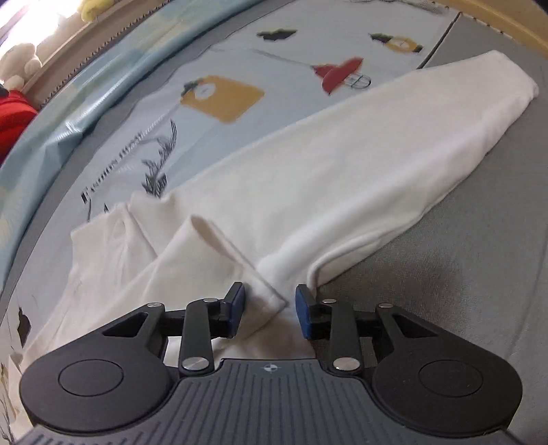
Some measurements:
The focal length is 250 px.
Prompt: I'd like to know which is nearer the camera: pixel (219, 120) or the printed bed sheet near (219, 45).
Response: pixel (219, 120)

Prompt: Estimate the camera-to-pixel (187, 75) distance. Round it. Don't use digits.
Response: thirty-three centimetres

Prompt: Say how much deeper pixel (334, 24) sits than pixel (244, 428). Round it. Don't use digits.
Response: twenty-seven centimetres

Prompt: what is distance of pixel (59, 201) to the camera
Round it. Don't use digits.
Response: thirty centimetres

